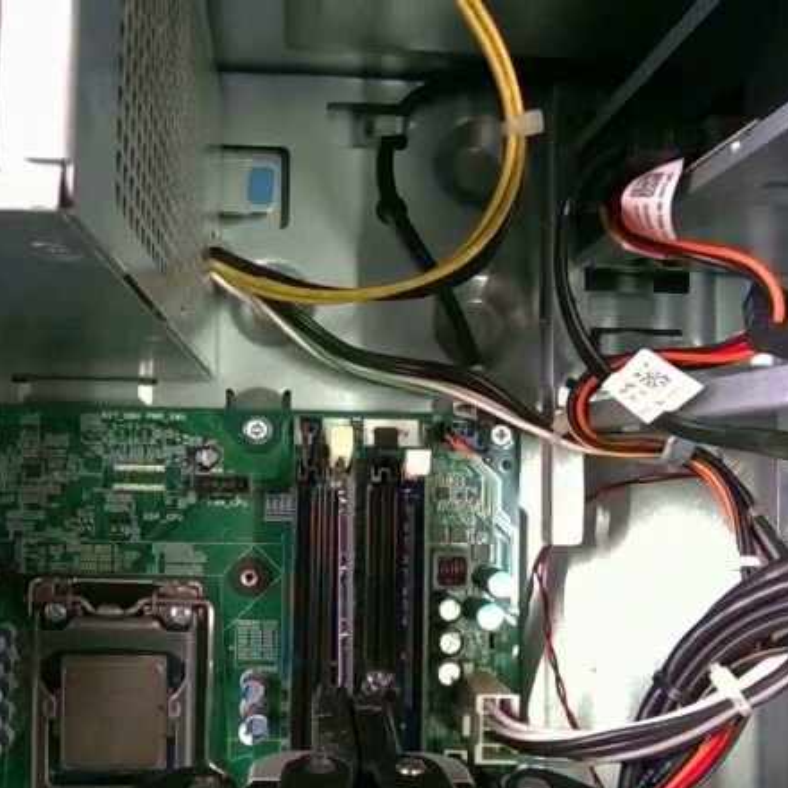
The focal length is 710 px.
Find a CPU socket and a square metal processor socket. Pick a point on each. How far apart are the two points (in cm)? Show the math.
CPU socket: at (120, 649), depth ≈ 20.2 cm
Square metal processor socket: at (113, 693), depth ≈ 20.1 cm
Offset in the image plane ≈ 1.3 cm
Depth offset = 20.2 − 20.1 = 0.1 cm
Straight-line distance = √(offset in the image plane² + depth offset²) = √(1.3² + 0.1²) = 1.3 cm
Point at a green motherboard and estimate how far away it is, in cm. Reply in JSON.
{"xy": [13, 613], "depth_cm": 20.5}
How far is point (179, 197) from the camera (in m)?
0.142
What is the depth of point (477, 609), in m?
0.204
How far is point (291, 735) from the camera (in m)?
0.204
